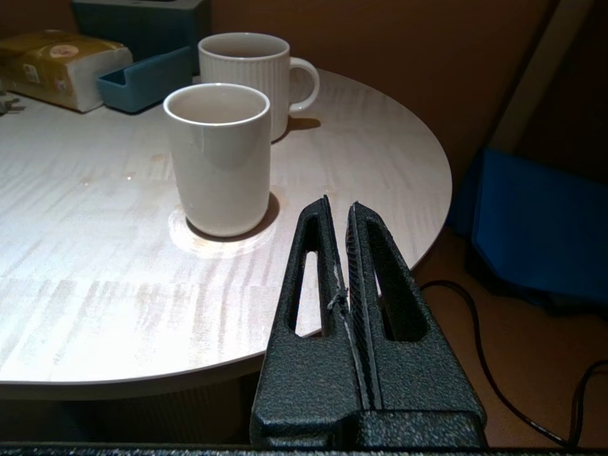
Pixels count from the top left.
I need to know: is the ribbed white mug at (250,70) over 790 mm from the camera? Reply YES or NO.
NO
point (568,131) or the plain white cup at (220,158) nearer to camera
the plain white cup at (220,158)
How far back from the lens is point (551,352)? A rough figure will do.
around 622 mm
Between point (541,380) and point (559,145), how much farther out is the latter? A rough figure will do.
around 157 mm
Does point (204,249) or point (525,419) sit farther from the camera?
point (525,419)
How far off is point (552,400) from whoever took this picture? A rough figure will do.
around 564 mm
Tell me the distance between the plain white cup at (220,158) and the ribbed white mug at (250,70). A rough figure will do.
around 159 mm
